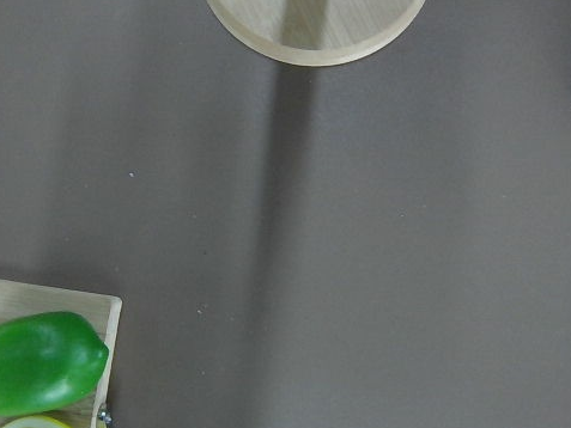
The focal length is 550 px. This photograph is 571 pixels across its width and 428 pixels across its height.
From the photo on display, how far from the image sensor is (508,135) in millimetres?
340

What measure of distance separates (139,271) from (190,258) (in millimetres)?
31

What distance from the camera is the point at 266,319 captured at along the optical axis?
1.071 ft

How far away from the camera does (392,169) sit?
337 millimetres

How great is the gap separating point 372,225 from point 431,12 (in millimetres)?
141

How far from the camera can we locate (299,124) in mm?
341

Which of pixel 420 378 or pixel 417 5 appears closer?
pixel 420 378

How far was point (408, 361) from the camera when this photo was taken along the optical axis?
0.32 m

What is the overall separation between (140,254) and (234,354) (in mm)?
82

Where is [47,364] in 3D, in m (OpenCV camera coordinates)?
(-0.114, 0.072, 0.265)

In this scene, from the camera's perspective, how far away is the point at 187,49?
0.35m

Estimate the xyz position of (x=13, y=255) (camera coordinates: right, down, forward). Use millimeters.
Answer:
(-162, 25, 332)

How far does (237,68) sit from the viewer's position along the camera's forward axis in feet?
1.14

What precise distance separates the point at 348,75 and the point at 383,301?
141 mm

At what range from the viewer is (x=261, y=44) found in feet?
1.12

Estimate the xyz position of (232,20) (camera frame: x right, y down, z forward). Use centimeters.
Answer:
(-3.2, -11.8, 34.1)

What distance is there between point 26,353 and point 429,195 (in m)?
0.24

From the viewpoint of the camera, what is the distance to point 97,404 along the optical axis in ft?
1.01

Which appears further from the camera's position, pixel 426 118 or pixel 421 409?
pixel 426 118

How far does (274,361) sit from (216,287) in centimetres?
5.6
